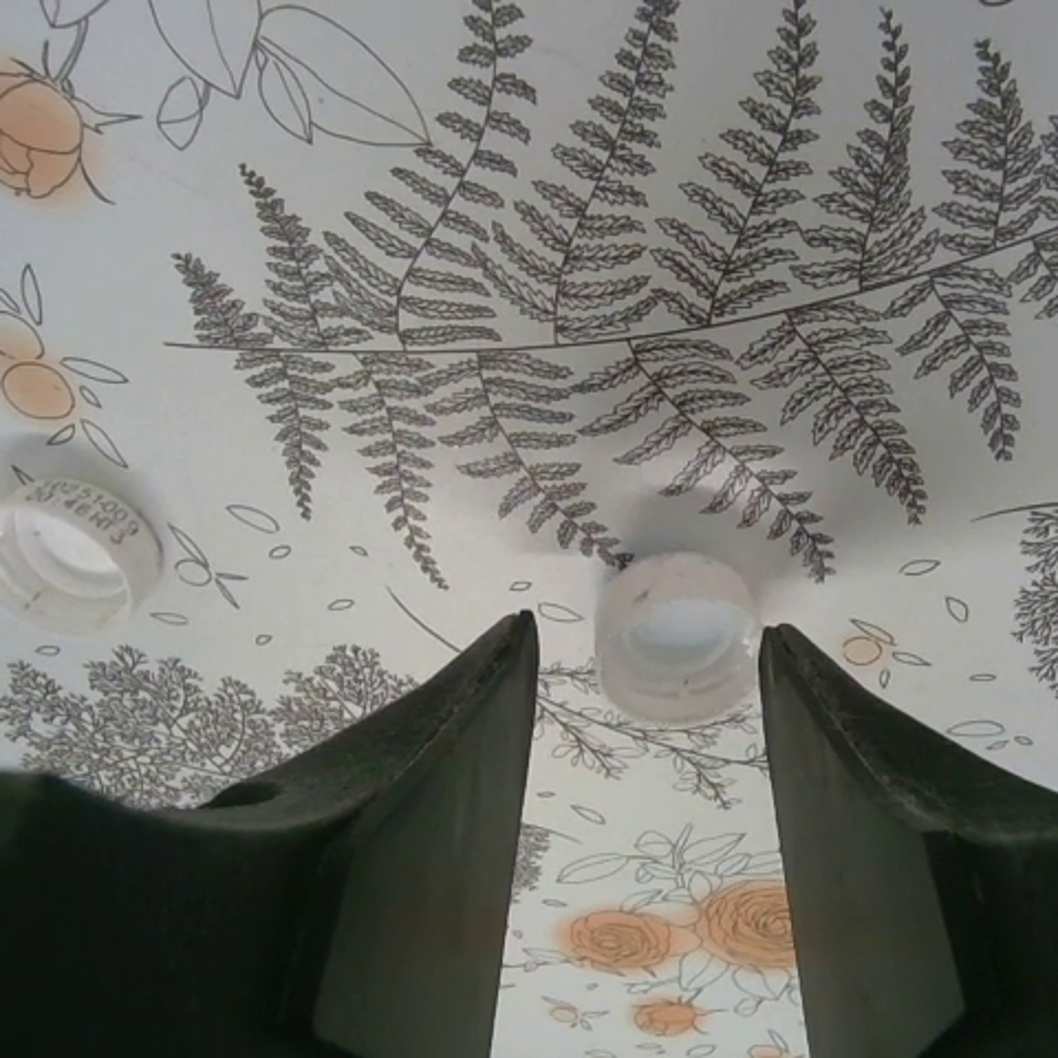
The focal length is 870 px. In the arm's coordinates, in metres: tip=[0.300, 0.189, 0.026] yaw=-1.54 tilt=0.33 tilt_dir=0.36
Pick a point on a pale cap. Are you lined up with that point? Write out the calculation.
Pale cap: pixel (679, 633)
Where the gripper would land: (653, 602)
Offset right in the picture ~ 0.005 m
Offset up in the picture ~ -0.005 m
Picture right, in the arm's axes = (cos(yaw), sin(yaw)) = (cos(-1.54), sin(-1.54)) = (0.031, -1.000)
Picture up, in the arm's axes = (-sin(yaw), cos(yaw)) = (1.000, 0.031)
Move = offset right * picture right + offset up * picture up = 0.005 * (0.031, -1.000) + (-0.005) * (1.000, 0.031) = (-0.005, -0.005) m
Target = tip + move = (0.300, 0.189) + (-0.005, -0.005) = (0.295, 0.184) m
Distance to move = sqrt((-0.005)**2 + (-0.005)**2) = 0.007 m
Lined up (within 0.02 m)? 0.007 < 0.02, so yes
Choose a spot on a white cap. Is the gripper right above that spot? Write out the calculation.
White cap: pixel (65, 552)
Where the gripper would land: (653, 602)
Offset right in the picture ~ -0.116 m
Offset up in the picture ~ 0.002 m
Picture right, in the arm's axes = (cos(yaw), sin(yaw)) = (cos(-1.54), sin(-1.54)) = (0.031, -1.000)
Picture up, in the arm's axes = (-sin(yaw), cos(yaw)) = (1.000, 0.031)
Move = offset right * picture right + offset up * picture up = -0.116 * (0.031, -1.000) + 0.002 * (1.000, 0.031) = (-0.002, 0.116) m
Target = tip + move = (0.300, 0.189) + (-0.002, 0.116) = (0.298, 0.305) m
Distance to move = sqrt((-0.002)**2 + 0.116**2) = 0.116 m
Lined up (within 0.02 m)? 0.116 >= 0.02, so no
